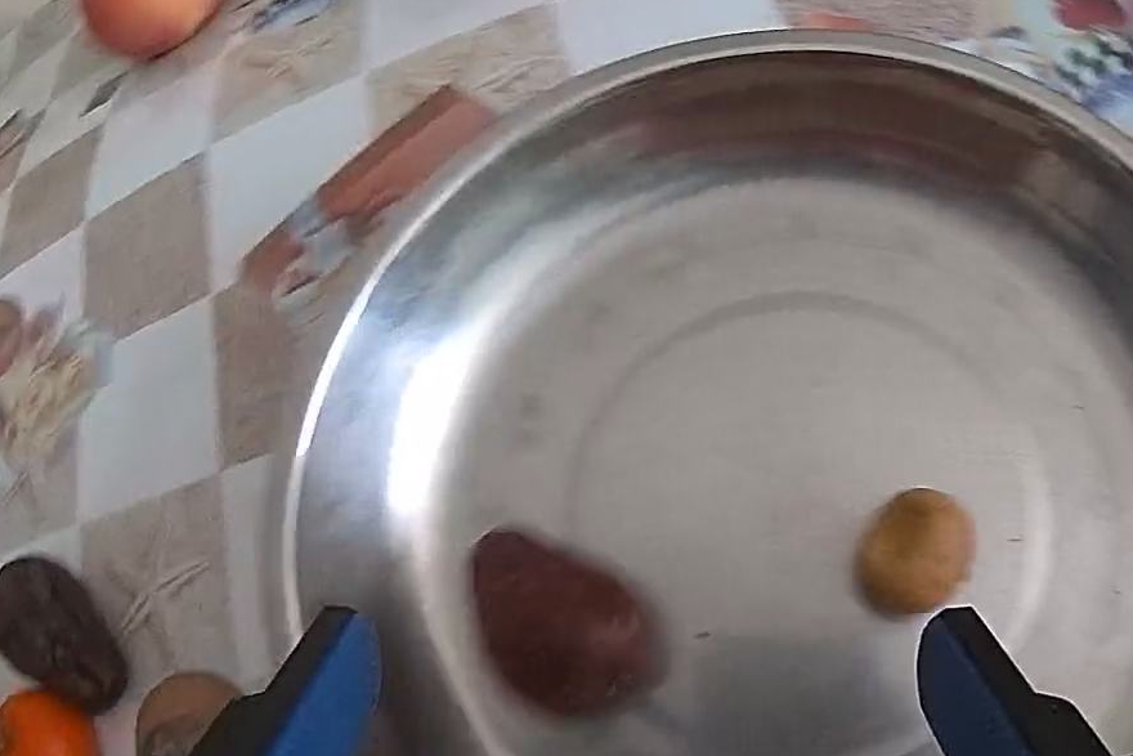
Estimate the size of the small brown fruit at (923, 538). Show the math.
Actual span ≈ 2.7 cm
Endpoints: (879, 614), (950, 495)
Span in pixels = √((950 − 879)² + (614 − 495)²) = 139 px
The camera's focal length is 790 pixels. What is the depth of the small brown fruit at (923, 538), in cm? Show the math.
Distance = focal length × actual span / span in pixels = 790 × 2.7 / 139 = 15.3 cm
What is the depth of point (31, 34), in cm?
33.9
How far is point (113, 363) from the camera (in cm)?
22.3
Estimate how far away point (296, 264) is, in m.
0.219
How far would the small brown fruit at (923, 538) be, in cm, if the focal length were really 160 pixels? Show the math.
Distance = focal length × actual span / span in pixels = 160 × 2.7 / 139 = 3.1 cm
